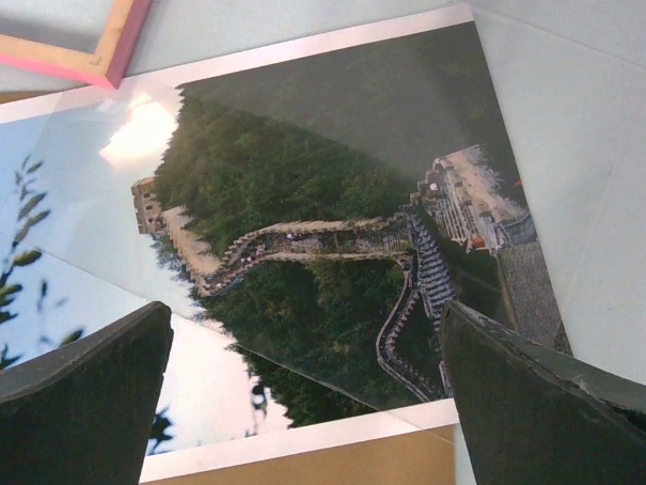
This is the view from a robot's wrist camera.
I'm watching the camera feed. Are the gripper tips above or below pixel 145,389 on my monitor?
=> above
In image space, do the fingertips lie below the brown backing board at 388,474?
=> no
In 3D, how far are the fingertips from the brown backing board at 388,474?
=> 20.4 cm
